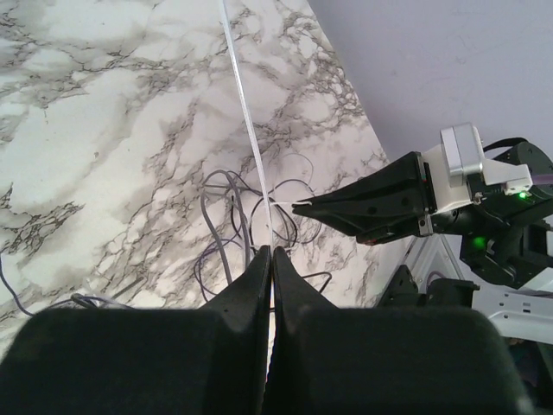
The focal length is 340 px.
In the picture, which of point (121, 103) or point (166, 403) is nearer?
point (166, 403)

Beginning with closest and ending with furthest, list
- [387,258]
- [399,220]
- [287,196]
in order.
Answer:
[399,220] → [287,196] → [387,258]

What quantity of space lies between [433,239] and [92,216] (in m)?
0.723

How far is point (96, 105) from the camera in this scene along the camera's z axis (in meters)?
0.354

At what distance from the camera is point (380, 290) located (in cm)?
61.8

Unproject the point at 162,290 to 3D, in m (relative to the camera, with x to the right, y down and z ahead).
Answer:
(-0.122, 0.087, 0.361)

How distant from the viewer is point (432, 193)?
0.308 meters

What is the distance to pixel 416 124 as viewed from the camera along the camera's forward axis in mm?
741

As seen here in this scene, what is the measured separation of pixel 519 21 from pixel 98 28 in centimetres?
63.8

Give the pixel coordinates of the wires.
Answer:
(219, 216)

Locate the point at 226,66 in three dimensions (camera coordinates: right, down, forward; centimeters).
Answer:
(-7.1, -20.4, 48.3)

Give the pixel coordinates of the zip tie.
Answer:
(246, 112)

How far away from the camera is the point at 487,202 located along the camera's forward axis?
0.325m

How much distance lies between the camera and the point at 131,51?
39.1 cm

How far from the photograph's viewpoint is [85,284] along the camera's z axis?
12.38 inches

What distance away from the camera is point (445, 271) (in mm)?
806

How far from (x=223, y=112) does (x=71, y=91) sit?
0.599ft

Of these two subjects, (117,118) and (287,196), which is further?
(287,196)

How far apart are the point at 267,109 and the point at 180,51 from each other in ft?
0.486
